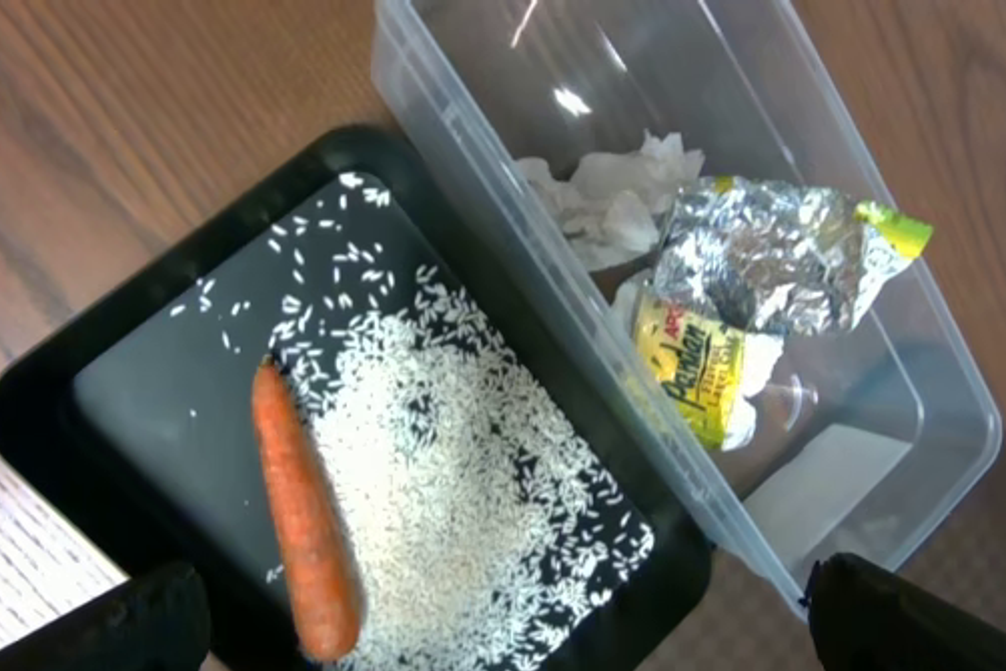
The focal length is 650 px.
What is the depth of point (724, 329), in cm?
29.7
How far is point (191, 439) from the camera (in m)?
0.278
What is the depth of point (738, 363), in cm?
30.2
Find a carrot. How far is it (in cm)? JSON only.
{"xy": [309, 537], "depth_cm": 27.3}
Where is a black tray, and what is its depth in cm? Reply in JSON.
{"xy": [153, 503], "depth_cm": 27.6}
